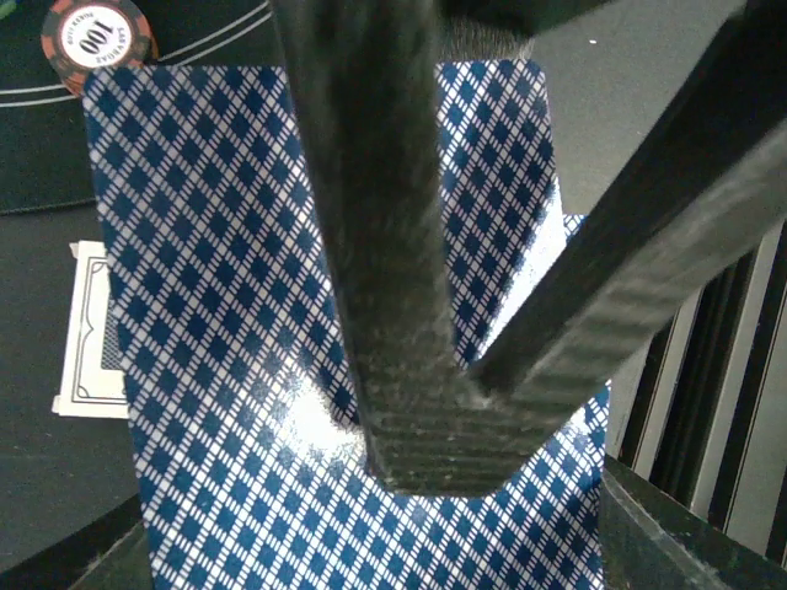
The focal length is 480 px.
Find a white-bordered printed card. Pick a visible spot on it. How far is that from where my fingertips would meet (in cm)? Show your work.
Where the fingertips would meet: at (397, 465), depth ~ 9.6 cm
White-bordered printed card: at (92, 326), depth ~ 17.5 cm
Ahead = object depth - fingertip depth = 17.5 - 9.6 = 7.9 cm
Right of the fingertips ~ -11.1 cm
Down from the fingertips ~ -2.3 cm
Distance = sqrt(ahead**2 + right**2 + down**2) = sqrt(7.9**2 + (-11.1)**2 + (-2.3)**2) = 13.8 cm
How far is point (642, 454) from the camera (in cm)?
21.0
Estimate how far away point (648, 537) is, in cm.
7.0
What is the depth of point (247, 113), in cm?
7.0
